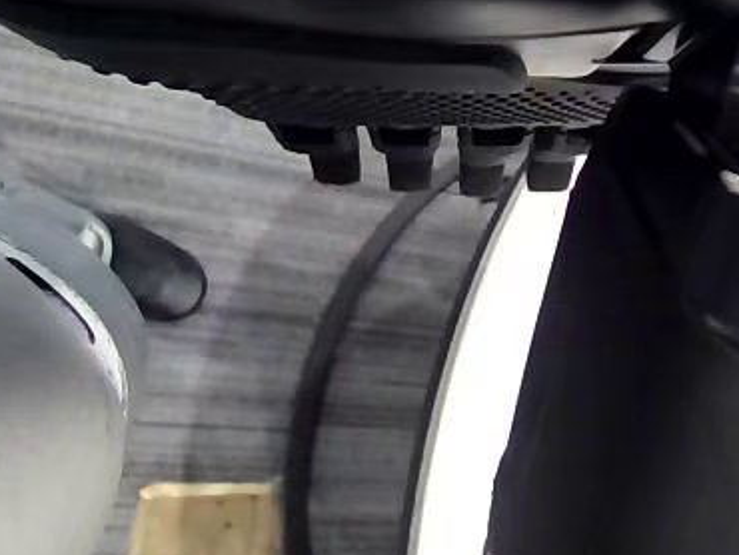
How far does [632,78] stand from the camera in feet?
0.197

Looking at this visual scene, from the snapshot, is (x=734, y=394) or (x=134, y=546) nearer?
(x=734, y=394)

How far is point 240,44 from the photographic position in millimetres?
61

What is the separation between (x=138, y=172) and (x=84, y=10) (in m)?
0.546

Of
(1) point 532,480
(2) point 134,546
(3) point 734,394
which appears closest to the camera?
(3) point 734,394

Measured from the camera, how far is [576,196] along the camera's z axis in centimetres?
6.4

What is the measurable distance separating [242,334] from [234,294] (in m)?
0.039

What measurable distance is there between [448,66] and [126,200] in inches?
21.99

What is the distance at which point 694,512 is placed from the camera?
4.8 centimetres

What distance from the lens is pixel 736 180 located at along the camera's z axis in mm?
41

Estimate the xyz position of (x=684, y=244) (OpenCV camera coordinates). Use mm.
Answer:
(24, -2, 44)

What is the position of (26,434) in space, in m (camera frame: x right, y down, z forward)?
(-0.075, 0.034, 0.147)

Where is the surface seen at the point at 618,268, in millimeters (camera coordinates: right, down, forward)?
(23, -1, 52)

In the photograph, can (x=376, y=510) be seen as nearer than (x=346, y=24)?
No

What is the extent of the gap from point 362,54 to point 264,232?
0.547 metres

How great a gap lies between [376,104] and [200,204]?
53.3 cm

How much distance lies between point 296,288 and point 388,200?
0.425 feet

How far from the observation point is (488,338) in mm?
249

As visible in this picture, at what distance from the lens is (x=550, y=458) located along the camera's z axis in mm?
62

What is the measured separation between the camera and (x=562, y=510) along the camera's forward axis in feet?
0.198

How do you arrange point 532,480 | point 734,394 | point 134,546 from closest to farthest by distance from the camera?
1. point 734,394
2. point 532,480
3. point 134,546

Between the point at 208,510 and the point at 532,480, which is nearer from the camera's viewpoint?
the point at 532,480

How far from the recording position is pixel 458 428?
246mm
